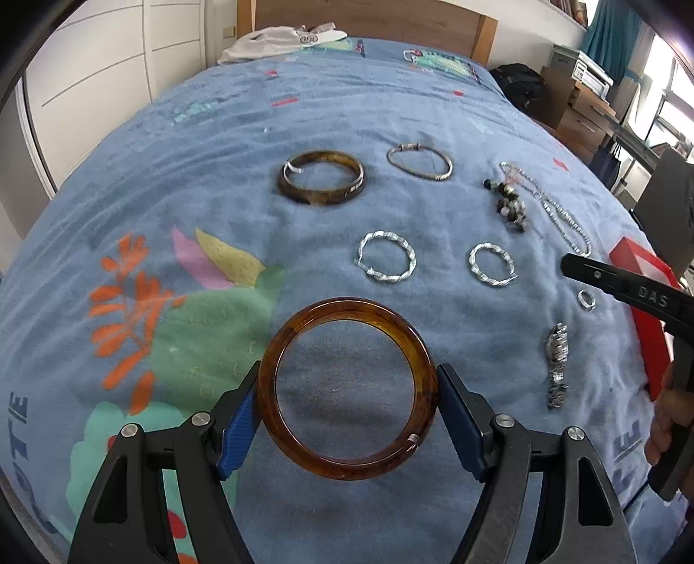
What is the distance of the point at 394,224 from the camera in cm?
19.4

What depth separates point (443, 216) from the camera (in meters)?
0.205

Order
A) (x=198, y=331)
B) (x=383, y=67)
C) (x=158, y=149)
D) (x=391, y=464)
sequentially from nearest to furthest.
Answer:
1. (x=391, y=464)
2. (x=198, y=331)
3. (x=158, y=149)
4. (x=383, y=67)

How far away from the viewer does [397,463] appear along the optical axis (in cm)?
8.6

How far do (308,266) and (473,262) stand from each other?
120mm

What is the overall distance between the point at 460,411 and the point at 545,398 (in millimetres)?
111

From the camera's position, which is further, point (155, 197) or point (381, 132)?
point (381, 132)

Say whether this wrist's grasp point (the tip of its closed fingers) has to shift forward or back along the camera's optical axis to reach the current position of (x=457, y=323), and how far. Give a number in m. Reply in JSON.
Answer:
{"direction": "forward", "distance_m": 0.027}

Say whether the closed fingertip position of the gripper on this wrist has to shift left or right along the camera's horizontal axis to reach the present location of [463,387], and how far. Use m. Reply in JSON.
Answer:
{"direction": "right", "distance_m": 0.042}

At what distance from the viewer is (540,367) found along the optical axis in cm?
14.6

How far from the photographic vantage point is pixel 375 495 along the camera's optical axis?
102mm

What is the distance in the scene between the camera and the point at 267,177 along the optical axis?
210 millimetres

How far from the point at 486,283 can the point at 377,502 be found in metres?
0.158

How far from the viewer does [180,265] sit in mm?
158

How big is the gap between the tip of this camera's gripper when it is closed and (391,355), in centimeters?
2.5

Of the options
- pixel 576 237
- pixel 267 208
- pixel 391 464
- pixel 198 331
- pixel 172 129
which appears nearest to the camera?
pixel 391 464

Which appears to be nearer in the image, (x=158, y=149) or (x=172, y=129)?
(x=158, y=149)

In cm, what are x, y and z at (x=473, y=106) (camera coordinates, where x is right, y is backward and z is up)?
(30.4, -49.5, 47.5)

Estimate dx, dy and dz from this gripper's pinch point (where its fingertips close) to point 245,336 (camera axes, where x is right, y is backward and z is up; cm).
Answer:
(-5.9, -0.8, 1.2)

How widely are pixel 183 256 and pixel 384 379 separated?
157 mm

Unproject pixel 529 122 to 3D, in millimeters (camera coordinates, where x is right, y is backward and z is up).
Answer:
(576, -586, 560)

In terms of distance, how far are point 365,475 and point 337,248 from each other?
13.6cm

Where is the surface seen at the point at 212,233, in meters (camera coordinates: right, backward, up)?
(-0.103, -0.173, 0.045)

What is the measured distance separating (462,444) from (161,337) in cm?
16.4

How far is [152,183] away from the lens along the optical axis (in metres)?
0.202

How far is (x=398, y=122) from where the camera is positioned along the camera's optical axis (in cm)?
31.1

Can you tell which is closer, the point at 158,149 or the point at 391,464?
the point at 391,464
